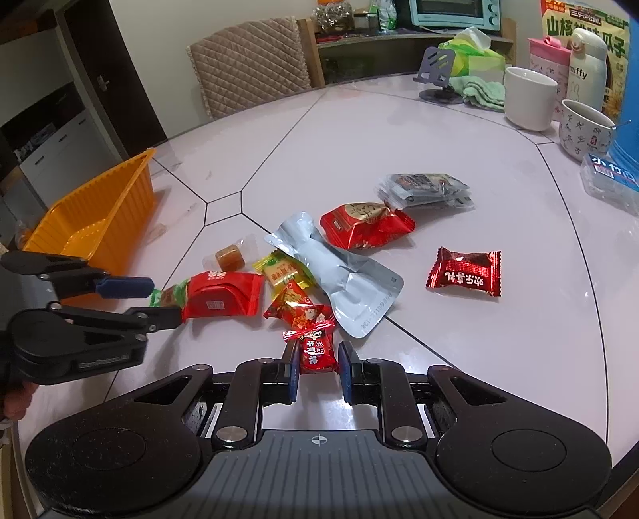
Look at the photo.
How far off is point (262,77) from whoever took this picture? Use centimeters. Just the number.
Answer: 96.6
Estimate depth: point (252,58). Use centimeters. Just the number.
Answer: 90.6
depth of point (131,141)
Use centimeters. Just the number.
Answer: 250.1
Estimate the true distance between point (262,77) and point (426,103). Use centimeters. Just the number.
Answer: 83.1
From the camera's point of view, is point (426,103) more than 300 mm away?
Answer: Yes
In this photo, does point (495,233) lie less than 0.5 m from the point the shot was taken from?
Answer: Yes
